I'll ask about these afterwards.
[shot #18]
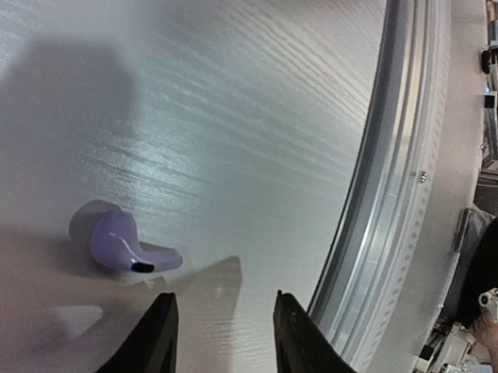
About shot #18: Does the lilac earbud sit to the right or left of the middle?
left

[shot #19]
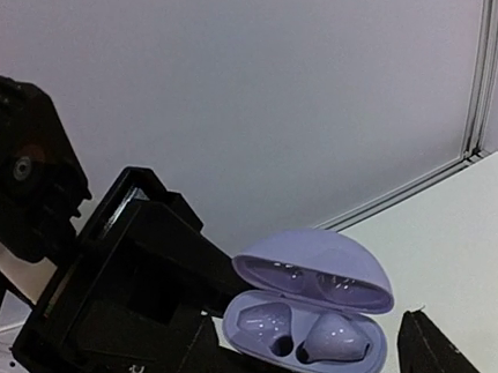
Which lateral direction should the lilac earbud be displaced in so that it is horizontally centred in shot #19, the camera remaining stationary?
left

